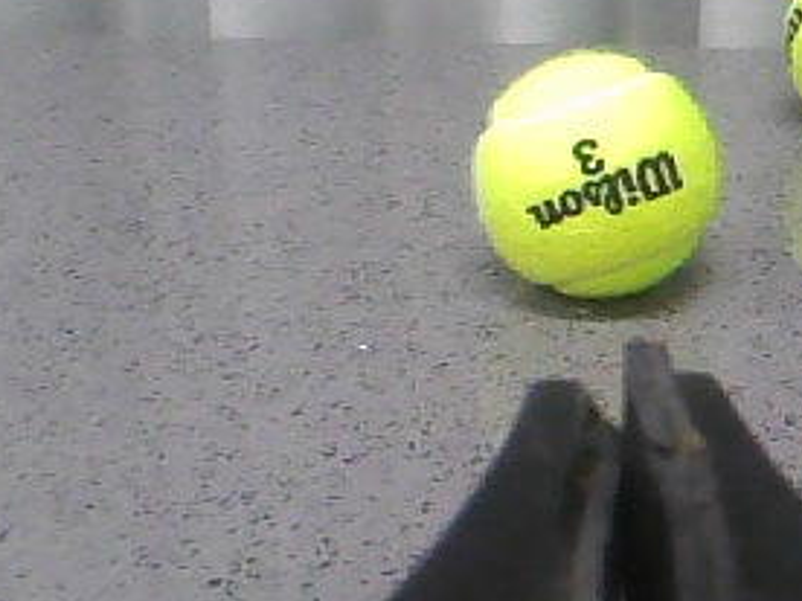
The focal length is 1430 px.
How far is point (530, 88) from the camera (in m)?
0.383
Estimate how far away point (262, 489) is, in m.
0.305
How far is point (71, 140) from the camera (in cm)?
52.1
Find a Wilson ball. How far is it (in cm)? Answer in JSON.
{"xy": [597, 172], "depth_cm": 36.4}
